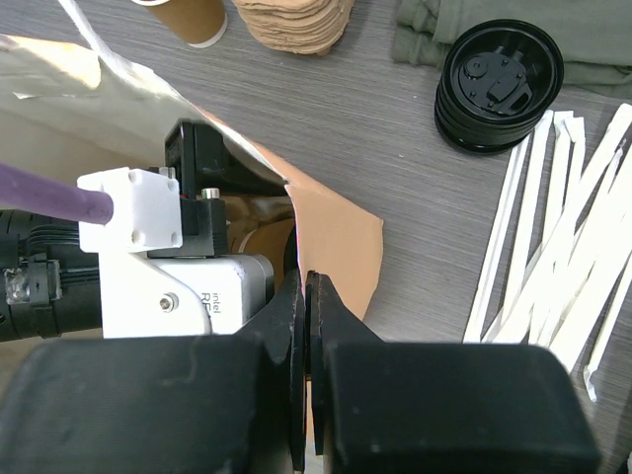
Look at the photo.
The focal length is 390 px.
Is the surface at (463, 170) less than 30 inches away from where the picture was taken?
Yes.
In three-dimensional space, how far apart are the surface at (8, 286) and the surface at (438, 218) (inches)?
Approximately 12.8 inches.
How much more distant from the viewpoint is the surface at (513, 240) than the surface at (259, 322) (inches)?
Approximately 10.0 inches.
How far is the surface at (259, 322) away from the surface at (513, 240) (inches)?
Approximately 12.6 inches.
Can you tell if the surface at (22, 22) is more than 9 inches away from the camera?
Yes.
